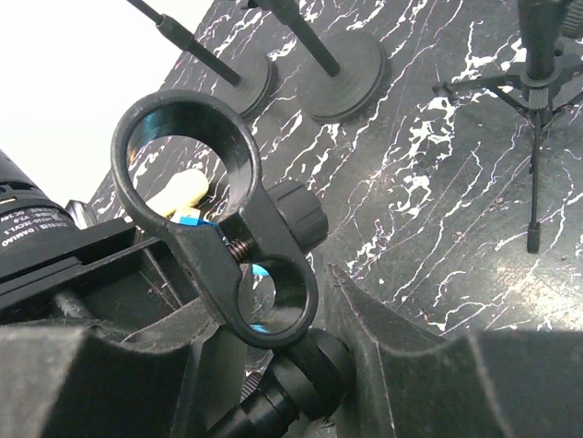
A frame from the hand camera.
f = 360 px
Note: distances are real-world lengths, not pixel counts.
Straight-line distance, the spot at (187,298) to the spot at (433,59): 35 centimeters.
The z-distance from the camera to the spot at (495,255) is 30 centimeters.
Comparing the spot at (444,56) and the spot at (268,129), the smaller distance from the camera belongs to the spot at (444,56).
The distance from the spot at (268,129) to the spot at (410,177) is 21 centimeters.
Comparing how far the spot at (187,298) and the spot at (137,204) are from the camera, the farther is the spot at (187,298).
